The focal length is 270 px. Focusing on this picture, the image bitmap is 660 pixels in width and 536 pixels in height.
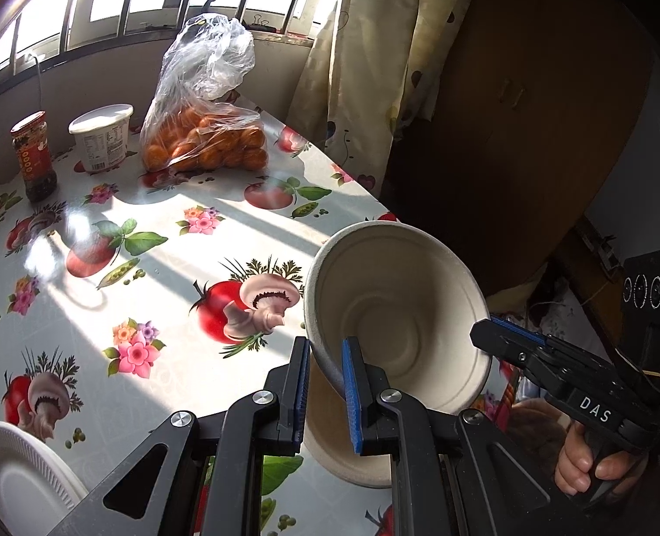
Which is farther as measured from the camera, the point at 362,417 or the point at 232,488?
the point at 362,417

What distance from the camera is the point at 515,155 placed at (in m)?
0.667

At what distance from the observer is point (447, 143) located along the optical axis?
0.824 meters

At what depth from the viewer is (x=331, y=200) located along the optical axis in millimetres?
388

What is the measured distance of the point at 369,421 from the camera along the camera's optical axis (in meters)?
0.071

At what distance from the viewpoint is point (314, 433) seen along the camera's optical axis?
0.450 feet

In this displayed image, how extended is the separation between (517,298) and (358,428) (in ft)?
3.308

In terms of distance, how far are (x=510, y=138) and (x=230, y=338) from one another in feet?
3.108

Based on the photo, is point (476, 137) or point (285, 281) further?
point (476, 137)

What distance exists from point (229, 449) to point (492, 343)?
150 mm

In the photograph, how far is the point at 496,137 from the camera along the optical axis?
2.263 ft

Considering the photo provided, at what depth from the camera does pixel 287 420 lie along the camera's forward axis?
72 millimetres

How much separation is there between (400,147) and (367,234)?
0.942m

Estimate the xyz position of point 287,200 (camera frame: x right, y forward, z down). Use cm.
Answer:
(-5.8, 36.0, -9.3)

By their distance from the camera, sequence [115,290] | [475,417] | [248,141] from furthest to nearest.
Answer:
[248,141], [115,290], [475,417]

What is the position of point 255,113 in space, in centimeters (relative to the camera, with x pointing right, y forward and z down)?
(-12.2, 38.1, -25.9)

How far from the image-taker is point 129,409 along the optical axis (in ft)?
0.457

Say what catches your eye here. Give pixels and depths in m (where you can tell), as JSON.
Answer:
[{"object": "red-lidded jar", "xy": [33, 159]}, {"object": "curtain", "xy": [360, 72], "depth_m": 0.450}, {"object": "white tub", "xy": [101, 137]}, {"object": "beige paper bowl", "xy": [395, 316], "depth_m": 0.191}, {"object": "flowered tablecloth", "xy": [151, 255], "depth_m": 0.235}]
